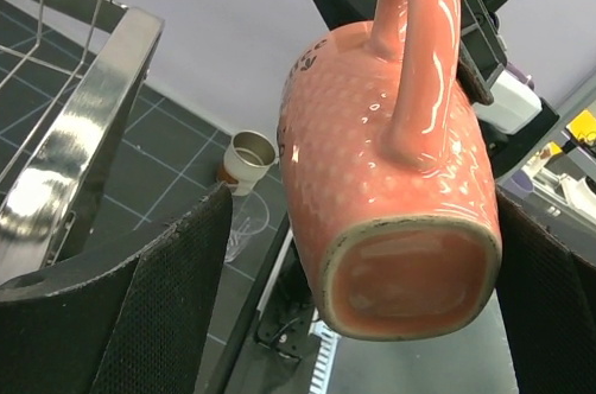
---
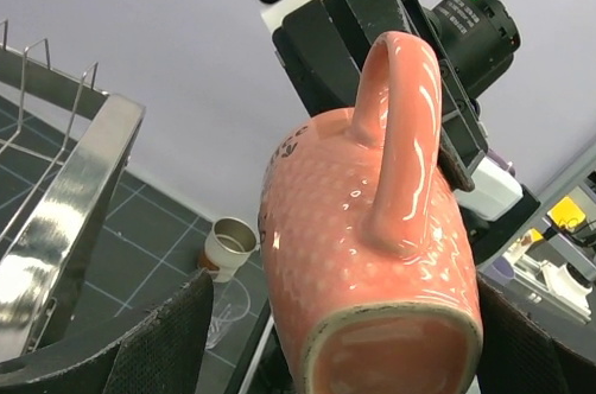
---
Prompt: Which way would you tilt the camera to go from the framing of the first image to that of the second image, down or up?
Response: Up

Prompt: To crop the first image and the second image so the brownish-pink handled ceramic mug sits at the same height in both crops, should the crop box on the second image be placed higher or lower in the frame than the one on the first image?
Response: Lower

